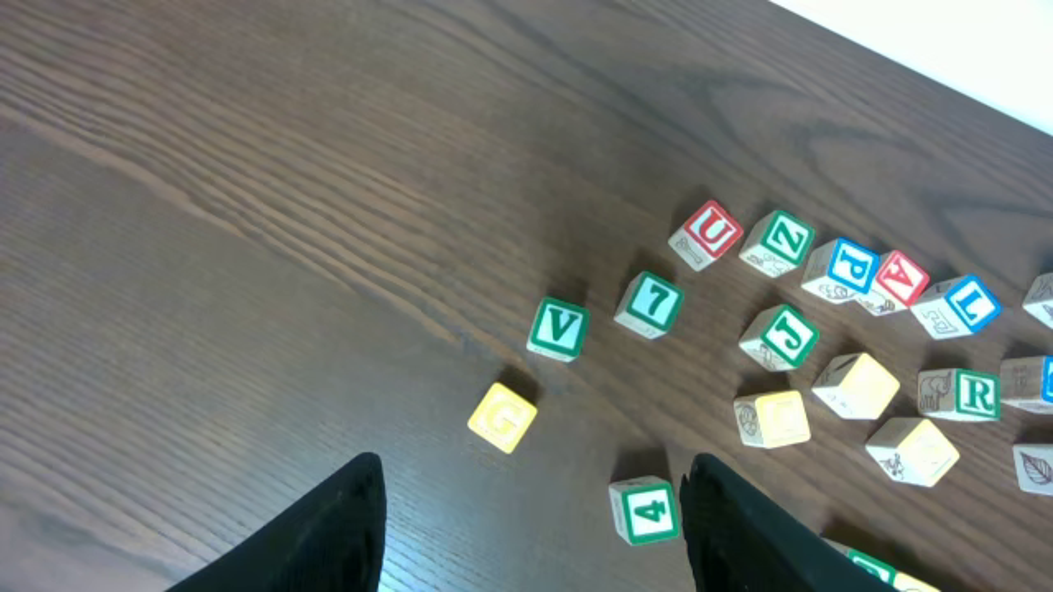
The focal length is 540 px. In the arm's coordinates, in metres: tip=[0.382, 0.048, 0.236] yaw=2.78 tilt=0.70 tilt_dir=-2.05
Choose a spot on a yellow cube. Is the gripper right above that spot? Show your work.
Yellow cube: pixel (502, 416)
Spot straight below the gripper: (488, 444)
Error right in the picture ≈ 0.007 m
Error up in the picture ≈ 0.015 m
Picture right, in the arm's axes = (cos(yaw), sin(yaw)) = (cos(2.78), sin(2.78)) = (-0.935, 0.354)
Picture up, in the arm's axes = (-sin(yaw), cos(yaw)) = (-0.354, -0.935)
Move = error right × picture right + error up × picture up = 0.007 × (-0.935, 0.354) + 0.015 × (-0.354, -0.935) = (-0.012, -0.012) m
Goal = tip + move = (0.382, 0.048) + (-0.012, -0.012) = (0.370, 0.036) m
Length of the move = √((-0.012)² + (-0.012)²) = 0.017 m
Lined up (within 0.02 m)? 0.017 < 0.02, so yes
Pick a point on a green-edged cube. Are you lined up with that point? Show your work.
Green-edged cube: pixel (649, 309)
Spot straight below the gripper: (488, 444)
Error right in the picture ≈ 0.094 m
Error up in the picture ≈ 0.079 m
Picture right, in the arm's axes = (cos(yaw), sin(yaw)) = (cos(2.78), sin(2.78)) = (-0.935, 0.354)
Picture up, in the arm's axes = (-sin(yaw), cos(yaw)) = (-0.354, -0.935)
Move = error right × picture right + error up × picture up = 0.094 × (-0.935, 0.354) + 0.079 × (-0.354, -0.935) = (-0.116, -0.041) m
Goal = tip + move = (0.382, 0.048) + (-0.116, -0.041) = (0.266, 0.007) m
Length of the move = √((-0.116)² + (-0.041)²) = 0.123 m
Lined up (within 0.02 m)? 0.123 ≥ 0.02, so no
